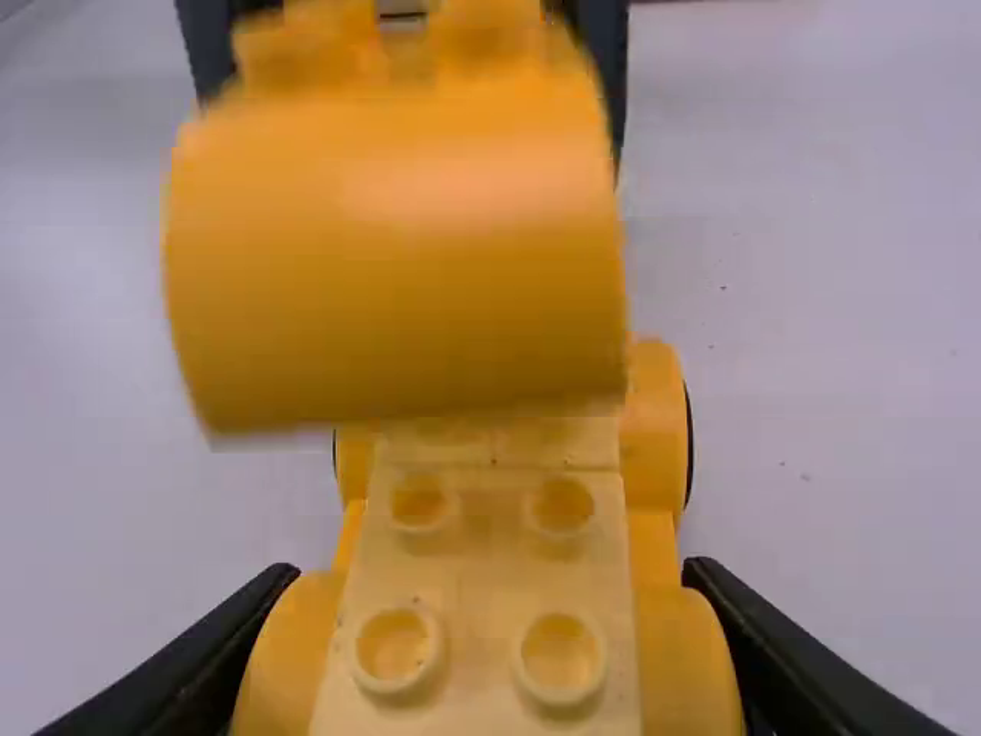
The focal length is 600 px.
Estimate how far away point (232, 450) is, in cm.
13.2
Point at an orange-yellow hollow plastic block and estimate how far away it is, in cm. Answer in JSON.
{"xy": [393, 233], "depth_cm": 4.1}
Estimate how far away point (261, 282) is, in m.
0.042
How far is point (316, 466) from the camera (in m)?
0.128
